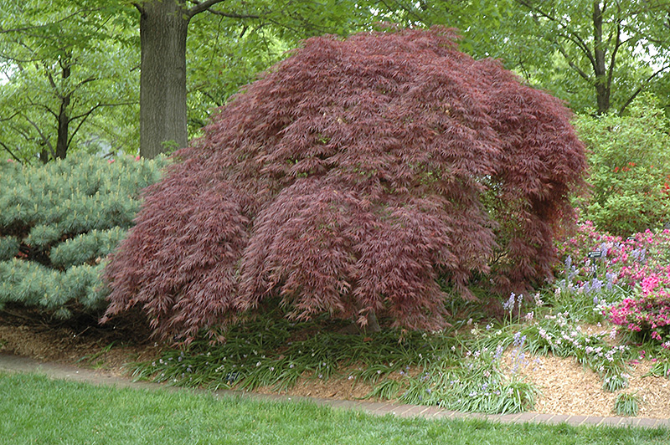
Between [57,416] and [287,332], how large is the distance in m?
2.39

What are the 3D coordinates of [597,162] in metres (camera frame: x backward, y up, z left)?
(-9.16, 0.85, -3.71)

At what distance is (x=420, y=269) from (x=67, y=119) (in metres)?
16.0

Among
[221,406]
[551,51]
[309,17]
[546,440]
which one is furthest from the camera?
[551,51]

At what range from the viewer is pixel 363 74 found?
548cm

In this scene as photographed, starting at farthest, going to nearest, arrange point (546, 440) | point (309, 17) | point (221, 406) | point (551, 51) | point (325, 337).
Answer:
point (551, 51) → point (309, 17) → point (325, 337) → point (221, 406) → point (546, 440)

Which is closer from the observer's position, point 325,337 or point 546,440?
point 546,440

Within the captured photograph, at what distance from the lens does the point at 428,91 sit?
208 inches

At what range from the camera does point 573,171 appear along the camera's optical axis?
6.00m

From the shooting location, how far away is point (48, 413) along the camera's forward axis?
461 cm

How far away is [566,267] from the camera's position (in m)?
6.64

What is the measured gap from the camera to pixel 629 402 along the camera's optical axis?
14.8 ft

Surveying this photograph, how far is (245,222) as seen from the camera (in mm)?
5406

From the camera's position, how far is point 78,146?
23594 millimetres

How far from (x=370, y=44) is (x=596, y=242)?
3.47m

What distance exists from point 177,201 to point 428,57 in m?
2.56

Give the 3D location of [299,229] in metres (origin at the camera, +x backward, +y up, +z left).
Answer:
(-4.77, -0.05, 0.26)

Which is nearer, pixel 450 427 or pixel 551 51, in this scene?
pixel 450 427

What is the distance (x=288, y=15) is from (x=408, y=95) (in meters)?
5.27

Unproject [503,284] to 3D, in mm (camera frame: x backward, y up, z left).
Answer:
(-6289, -606, -1638)

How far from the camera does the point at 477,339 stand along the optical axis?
570 centimetres

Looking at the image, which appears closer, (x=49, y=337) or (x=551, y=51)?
(x=49, y=337)

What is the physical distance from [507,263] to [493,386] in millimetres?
1724
